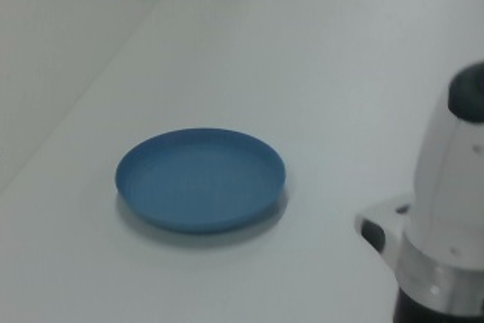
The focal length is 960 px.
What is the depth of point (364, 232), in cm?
77.4
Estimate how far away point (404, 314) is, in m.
0.75
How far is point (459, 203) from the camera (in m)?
0.65
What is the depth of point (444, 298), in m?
0.70
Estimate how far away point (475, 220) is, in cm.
65.0
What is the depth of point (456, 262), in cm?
67.8
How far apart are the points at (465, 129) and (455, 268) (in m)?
0.11
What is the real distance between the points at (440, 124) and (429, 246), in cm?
9.6
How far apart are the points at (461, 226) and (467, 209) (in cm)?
1.7
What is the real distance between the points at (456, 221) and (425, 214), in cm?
2.8
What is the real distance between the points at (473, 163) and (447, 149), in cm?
2.0
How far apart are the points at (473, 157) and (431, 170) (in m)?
0.04
